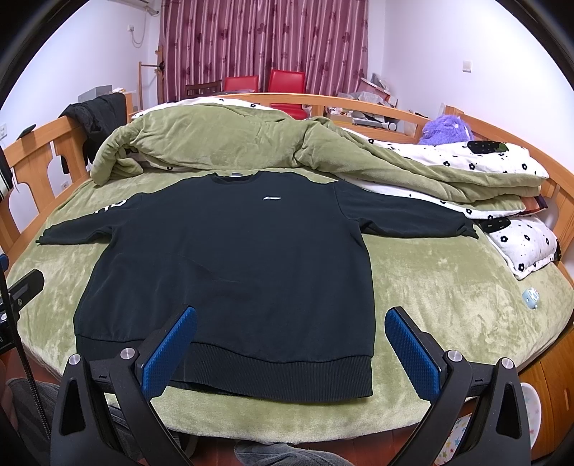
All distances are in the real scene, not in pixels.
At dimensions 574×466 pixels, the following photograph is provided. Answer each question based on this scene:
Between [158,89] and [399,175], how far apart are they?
2.793 metres

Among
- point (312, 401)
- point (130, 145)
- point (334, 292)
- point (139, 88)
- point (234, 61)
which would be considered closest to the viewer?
point (312, 401)

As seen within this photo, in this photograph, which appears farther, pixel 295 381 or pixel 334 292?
pixel 334 292

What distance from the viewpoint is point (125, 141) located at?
0.626 m

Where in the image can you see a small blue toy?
[531,298]

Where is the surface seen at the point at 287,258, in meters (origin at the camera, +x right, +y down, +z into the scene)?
(-0.007, 0.026, 0.397)

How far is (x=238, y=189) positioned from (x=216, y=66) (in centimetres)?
217.4

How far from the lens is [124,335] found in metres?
0.242

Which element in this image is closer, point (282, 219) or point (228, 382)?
point (228, 382)

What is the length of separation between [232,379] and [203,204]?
430 millimetres

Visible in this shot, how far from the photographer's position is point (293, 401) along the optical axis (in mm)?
216

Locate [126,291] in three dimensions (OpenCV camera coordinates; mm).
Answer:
(-291, 83, 304)

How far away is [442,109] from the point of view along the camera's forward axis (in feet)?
3.338

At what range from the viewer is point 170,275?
13.54 inches

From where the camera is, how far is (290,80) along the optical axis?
1762 millimetres

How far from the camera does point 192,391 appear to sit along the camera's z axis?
0.706ft

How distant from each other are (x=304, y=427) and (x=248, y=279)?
0.243 metres

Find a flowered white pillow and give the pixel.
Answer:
(524,240)

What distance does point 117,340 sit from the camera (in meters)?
0.233
